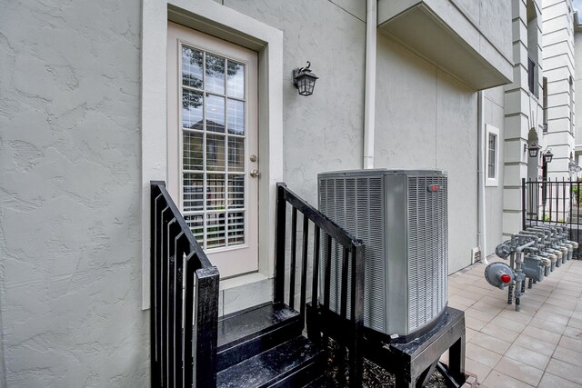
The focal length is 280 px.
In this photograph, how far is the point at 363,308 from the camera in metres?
1.77

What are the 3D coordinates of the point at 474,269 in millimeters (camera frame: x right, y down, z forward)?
(3219, 1326, 4887)

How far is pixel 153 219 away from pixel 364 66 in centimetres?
260

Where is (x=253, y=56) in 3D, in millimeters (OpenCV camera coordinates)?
(-316, -1151, 2332)

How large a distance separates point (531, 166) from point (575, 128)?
32.1 feet

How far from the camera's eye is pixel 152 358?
68.0 inches

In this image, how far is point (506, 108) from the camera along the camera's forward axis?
630 centimetres

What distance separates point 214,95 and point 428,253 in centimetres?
191

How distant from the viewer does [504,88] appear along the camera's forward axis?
6277 mm

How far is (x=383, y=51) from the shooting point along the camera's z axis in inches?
131

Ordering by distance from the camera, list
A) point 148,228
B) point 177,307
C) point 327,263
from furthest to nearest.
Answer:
point 327,263
point 148,228
point 177,307

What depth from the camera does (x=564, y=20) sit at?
10.8 m

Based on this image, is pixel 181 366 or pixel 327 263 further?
pixel 327 263

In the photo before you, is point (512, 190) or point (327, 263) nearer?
point (327, 263)

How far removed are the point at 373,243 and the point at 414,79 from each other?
299 centimetres

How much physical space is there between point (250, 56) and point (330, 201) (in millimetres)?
1370

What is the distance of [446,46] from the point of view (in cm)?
368

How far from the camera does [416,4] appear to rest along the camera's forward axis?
2832 mm

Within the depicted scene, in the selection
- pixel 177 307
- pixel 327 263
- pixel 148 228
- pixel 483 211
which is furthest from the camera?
pixel 483 211

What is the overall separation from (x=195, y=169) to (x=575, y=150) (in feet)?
64.0

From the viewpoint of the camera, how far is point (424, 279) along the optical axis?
1858mm

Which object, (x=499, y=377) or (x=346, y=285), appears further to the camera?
(x=499, y=377)

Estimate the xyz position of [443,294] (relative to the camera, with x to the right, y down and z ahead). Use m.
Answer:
(1.11, 0.74, 2.03)
